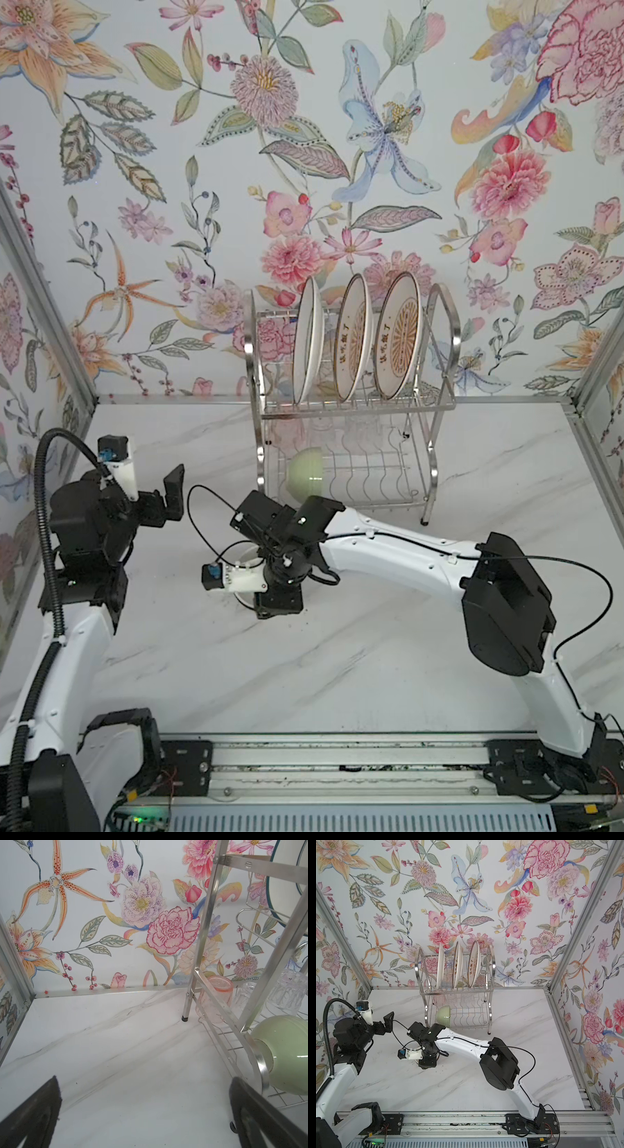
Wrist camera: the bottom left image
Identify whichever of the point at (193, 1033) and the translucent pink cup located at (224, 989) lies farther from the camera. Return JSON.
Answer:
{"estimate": "point at (193, 1033)"}
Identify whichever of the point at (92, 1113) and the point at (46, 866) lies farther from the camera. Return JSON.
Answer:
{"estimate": "point at (46, 866)"}
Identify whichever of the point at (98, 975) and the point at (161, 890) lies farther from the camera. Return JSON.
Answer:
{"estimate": "point at (98, 975)"}
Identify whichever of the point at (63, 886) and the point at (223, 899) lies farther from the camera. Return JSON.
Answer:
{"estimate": "point at (223, 899)"}
